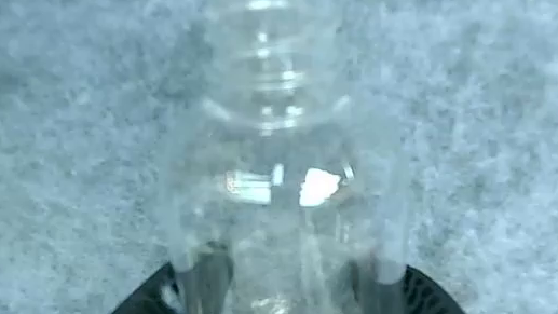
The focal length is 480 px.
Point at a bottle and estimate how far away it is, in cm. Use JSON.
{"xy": [286, 204], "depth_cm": 10.0}
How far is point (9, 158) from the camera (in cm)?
10.7
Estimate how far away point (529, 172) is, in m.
0.101
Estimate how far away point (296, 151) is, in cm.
9.5
